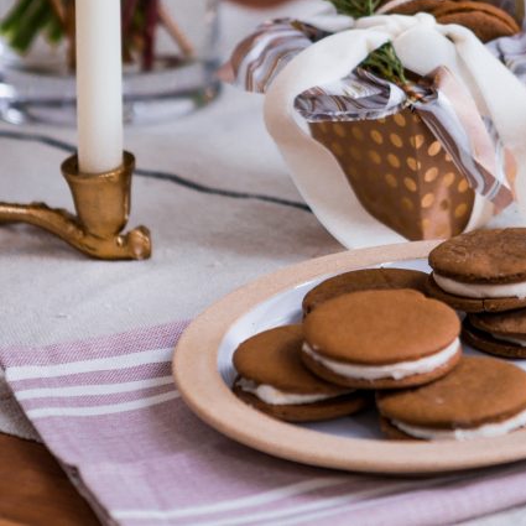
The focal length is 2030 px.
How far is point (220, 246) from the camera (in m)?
0.962
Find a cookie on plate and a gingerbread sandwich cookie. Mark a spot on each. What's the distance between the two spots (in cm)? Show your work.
Cookie on plate: at (381, 339), depth ≈ 72.2 cm
Gingerbread sandwich cookie: at (462, 404), depth ≈ 71.4 cm
Difference in the image plane ≈ 3.5 cm
Depth difference = 72.2 − 71.4 = 0.8 cm
Distance = √(difference in the image plane² + depth difference²) = √(3.5² + 0.8²) = 3.6 cm
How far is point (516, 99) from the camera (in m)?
0.915
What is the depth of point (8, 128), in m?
1.131
